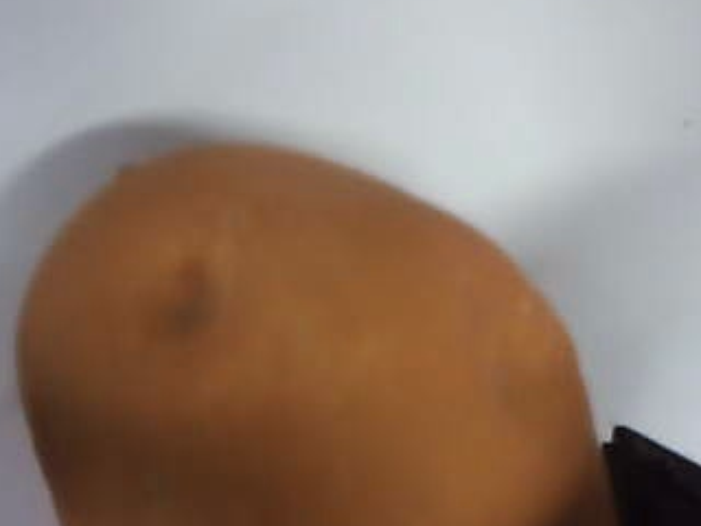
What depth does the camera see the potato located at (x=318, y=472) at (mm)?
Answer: 101 millimetres.
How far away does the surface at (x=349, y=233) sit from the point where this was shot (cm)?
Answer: 11.1 centimetres.
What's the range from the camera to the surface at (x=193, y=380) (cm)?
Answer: 10.3 centimetres.
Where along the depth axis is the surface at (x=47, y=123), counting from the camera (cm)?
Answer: 15.4 centimetres.
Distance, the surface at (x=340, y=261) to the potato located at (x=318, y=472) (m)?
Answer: 0.023 metres.
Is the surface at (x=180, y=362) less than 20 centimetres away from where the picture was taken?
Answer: Yes.
